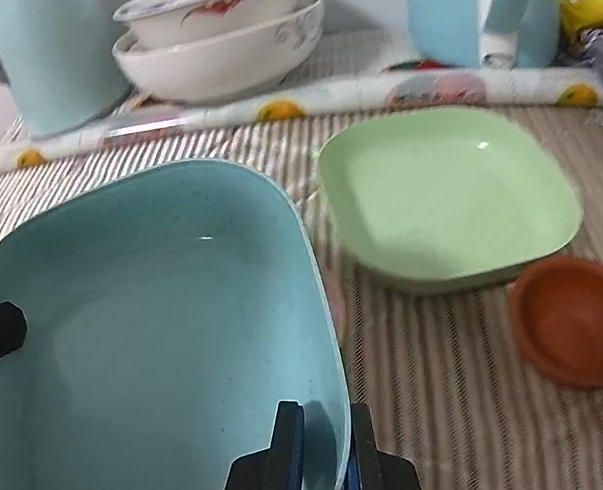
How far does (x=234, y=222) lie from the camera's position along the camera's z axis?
161mm

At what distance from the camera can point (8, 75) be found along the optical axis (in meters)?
0.389

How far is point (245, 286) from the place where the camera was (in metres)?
0.156

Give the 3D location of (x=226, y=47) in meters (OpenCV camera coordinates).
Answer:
(-0.056, -0.148, 0.330)

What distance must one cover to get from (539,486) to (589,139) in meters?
0.269

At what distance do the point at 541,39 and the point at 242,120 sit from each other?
267 mm

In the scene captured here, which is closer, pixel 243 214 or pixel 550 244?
pixel 243 214

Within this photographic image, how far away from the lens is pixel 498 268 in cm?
21.1

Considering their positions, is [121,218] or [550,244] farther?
[550,244]

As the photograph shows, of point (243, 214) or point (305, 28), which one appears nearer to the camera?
point (243, 214)

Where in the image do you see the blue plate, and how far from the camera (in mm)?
[158, 327], 158 mm

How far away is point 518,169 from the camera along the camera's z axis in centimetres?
27.8

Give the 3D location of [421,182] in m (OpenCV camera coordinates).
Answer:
(0.078, -0.042, 0.302)

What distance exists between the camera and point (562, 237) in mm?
223

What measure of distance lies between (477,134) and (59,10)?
0.384 meters

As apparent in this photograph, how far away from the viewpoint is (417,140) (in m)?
0.311

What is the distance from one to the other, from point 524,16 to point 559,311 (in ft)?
0.860

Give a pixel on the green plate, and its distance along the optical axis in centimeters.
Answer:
(448,200), 28.7 centimeters

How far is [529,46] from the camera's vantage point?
34.8cm
